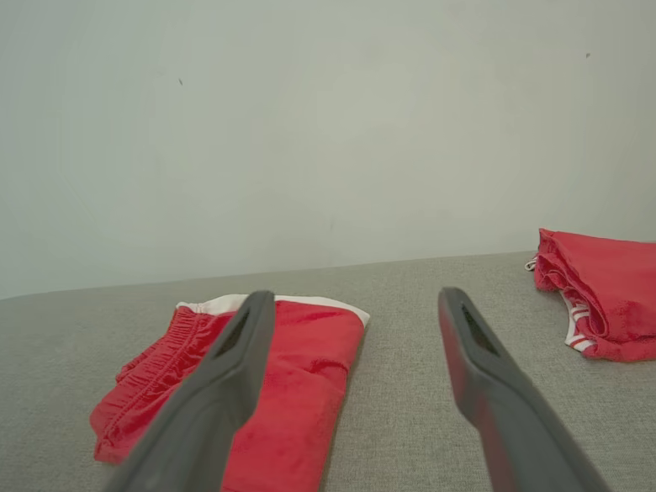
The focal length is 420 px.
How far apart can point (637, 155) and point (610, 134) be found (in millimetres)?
52

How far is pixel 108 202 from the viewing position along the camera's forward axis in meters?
0.763

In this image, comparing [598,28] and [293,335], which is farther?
[598,28]

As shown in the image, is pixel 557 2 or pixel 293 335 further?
pixel 557 2

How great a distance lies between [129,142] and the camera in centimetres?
71.6

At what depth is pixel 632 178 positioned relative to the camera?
573 mm

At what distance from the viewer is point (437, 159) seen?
2.049ft

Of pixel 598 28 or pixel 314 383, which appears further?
pixel 598 28

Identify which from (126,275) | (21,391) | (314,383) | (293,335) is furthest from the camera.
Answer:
(126,275)

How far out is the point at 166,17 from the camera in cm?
63.8

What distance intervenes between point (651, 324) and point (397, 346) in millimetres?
184

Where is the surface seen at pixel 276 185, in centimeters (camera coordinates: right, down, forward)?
(-8.2, -9.7, 69.1)

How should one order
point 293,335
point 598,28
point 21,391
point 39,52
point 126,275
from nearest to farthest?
point 293,335, point 21,391, point 598,28, point 39,52, point 126,275

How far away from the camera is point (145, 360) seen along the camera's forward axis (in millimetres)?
302

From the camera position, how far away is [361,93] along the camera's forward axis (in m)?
0.617

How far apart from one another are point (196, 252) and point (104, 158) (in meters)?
0.210

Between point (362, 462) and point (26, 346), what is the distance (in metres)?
0.402

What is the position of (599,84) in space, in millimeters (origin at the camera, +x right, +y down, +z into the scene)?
(374, -225, 545)

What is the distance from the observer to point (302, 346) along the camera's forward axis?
0.951 ft

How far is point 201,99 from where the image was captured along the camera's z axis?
668 millimetres

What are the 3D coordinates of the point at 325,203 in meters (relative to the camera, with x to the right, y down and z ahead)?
(-0.002, -0.070, 0.684)

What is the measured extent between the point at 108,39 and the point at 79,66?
0.067 metres

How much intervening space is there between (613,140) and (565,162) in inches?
2.79
